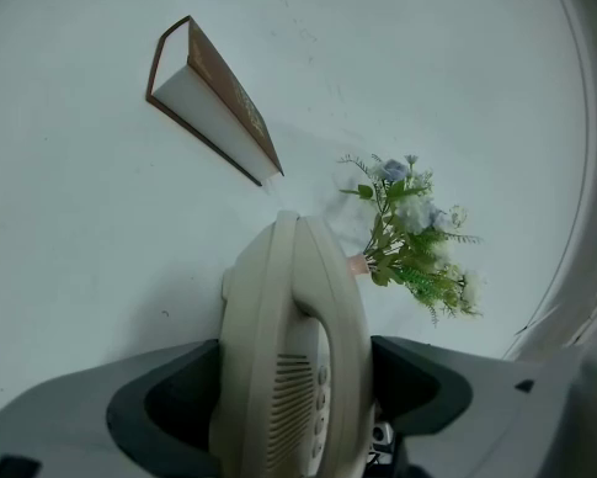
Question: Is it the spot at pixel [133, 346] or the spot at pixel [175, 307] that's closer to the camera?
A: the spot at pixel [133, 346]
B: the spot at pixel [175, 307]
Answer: A: the spot at pixel [133, 346]

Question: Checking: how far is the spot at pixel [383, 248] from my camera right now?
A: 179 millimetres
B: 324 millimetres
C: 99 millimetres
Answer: B: 324 millimetres

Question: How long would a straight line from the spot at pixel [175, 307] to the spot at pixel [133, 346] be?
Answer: 33 millimetres

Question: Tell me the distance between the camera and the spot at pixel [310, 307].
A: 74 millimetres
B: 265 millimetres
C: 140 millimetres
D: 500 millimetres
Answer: A: 74 millimetres

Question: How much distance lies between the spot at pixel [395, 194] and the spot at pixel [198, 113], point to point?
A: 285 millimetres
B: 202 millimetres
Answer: A: 285 millimetres

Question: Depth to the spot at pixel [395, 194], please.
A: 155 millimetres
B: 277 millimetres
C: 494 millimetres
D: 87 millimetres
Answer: B: 277 millimetres

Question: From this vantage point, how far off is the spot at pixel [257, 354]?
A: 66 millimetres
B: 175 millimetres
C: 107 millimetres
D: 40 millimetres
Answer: A: 66 millimetres

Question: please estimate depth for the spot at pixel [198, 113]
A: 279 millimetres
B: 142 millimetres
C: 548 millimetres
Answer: B: 142 millimetres

